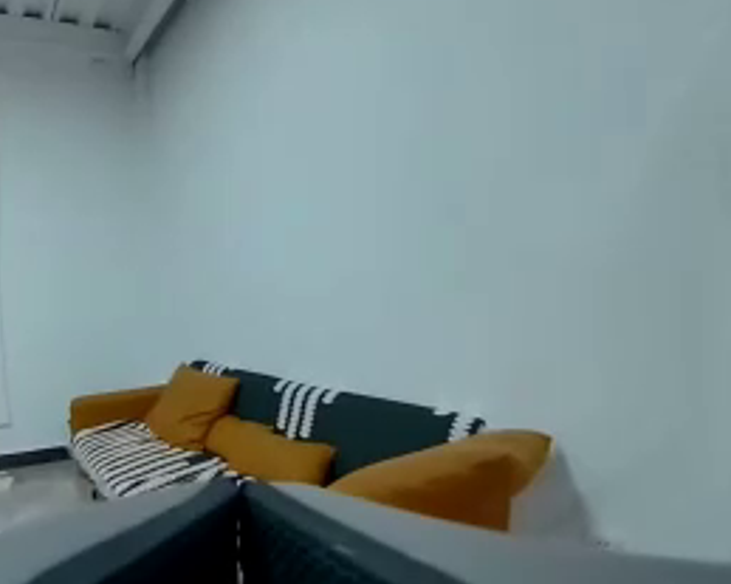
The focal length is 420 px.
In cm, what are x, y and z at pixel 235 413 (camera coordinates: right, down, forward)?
(-53.9, 53.3, 174.2)

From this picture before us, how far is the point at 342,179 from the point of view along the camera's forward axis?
4.662ft

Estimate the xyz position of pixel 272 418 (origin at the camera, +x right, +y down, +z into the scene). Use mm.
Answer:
(-335, 484, 1551)

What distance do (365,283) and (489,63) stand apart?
727mm

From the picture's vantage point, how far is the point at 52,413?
2275 millimetres

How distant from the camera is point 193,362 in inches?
86.58

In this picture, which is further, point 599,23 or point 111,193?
point 111,193

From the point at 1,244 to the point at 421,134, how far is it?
2607mm

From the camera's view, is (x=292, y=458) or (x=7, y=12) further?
(x=7, y=12)

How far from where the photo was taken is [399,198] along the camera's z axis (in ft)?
4.185

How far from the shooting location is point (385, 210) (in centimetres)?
130.9

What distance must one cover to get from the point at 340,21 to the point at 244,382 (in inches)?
58.58

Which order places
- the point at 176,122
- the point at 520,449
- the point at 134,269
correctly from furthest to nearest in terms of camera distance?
the point at 134,269, the point at 176,122, the point at 520,449

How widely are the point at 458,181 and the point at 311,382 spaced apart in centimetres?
86.9

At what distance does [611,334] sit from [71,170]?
3.059 metres

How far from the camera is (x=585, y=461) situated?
0.930 meters

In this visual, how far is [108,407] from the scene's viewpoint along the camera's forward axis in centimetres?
184.4

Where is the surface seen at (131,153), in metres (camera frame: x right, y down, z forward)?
(-1.680, -1.035, 2.698)

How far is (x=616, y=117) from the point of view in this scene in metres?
0.857

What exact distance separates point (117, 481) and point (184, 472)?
24.6cm

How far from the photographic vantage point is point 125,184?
2.666 m

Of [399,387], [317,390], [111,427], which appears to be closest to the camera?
[399,387]

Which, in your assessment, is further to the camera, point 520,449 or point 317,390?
point 317,390
